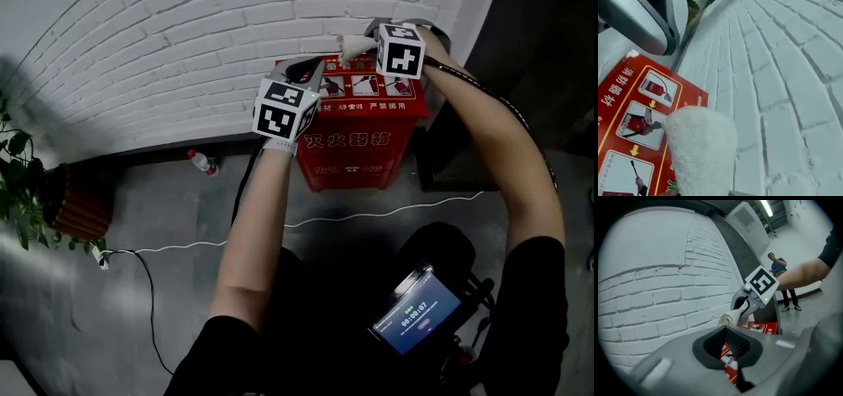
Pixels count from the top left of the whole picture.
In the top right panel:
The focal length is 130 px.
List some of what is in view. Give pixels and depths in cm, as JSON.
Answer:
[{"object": "cloth", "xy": [702, 170], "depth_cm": 7.8}]

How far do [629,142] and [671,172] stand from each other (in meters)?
0.069

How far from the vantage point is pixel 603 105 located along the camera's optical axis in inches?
5.43

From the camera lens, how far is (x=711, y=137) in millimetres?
92

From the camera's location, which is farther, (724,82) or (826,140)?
(724,82)

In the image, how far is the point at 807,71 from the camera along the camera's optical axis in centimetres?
22.9

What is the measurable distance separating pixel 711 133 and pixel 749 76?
0.906ft

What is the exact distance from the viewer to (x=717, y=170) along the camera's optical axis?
0.267 feet

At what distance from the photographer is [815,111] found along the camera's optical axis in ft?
0.589

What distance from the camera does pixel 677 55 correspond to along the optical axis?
1215 millimetres

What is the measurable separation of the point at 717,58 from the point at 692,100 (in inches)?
14.26

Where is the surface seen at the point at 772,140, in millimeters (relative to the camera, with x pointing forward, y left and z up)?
(203, -86, -67)

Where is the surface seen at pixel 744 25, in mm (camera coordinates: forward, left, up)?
(575, -107, 322)

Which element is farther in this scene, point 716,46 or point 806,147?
point 716,46

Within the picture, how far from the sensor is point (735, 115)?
30.0 cm

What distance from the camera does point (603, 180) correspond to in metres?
0.093

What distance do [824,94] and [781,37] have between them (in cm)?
22.3
